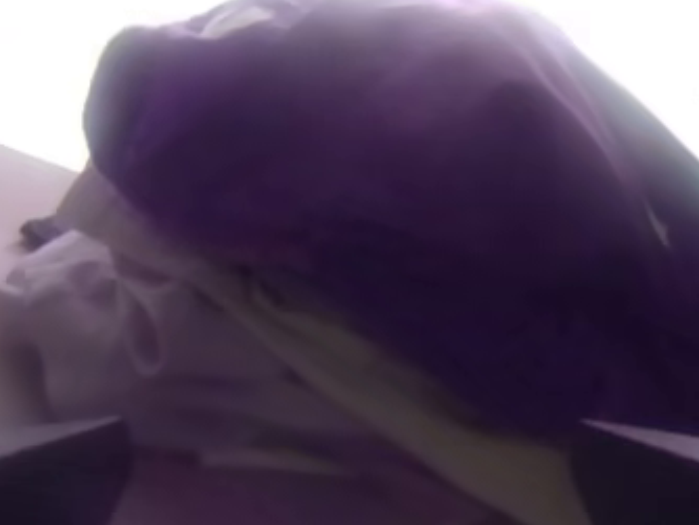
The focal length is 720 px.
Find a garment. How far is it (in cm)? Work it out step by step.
Position in the image: (540, 310)
Edge pixels: (380, 350), (567, 39)
Span in the image = √((567 − 380)² + (350 − 39)²) = 363 px
Physical span ≈ 15.6 cm
Distance from the camera = focal length × physical span / span in the image = 720 × 15.6 / 363 = 30.9 cm
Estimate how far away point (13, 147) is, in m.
0.512
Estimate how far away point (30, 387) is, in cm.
29.4
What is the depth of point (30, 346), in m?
0.313
